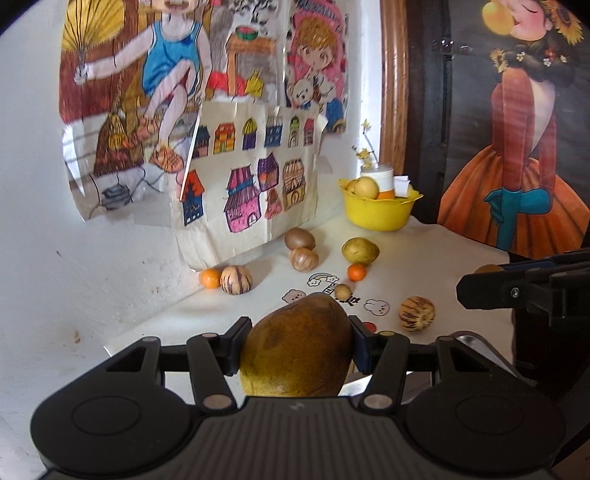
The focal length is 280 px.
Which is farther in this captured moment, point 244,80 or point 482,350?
point 244,80

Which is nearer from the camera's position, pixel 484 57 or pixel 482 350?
pixel 482 350

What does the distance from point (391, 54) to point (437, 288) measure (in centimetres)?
62.7

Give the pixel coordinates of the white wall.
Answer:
[74,259]

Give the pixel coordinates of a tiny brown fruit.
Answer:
(343, 292)

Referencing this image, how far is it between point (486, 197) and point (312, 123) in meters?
0.66

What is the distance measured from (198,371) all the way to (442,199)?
3.268 ft

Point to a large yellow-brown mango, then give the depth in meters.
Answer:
(295,347), 0.105 meters

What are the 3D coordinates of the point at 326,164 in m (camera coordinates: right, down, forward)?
(0.071, -0.228, 0.656)

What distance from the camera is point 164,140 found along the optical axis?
0.32 meters

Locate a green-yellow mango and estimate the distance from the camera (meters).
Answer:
(360, 251), 0.500 meters

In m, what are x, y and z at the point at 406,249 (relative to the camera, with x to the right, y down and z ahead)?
(0.248, -0.015, 0.589)

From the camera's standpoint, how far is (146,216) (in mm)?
335

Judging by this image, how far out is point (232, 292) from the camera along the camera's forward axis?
0.43 meters

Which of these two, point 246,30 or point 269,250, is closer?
point 246,30

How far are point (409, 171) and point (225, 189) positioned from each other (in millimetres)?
720

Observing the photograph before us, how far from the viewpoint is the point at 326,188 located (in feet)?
2.25

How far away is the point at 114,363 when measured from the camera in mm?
69

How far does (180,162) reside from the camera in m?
0.35

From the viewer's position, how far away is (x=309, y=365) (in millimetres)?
102

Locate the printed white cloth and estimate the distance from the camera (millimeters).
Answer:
[435, 259], 551 millimeters

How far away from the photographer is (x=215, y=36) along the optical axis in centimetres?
30.3
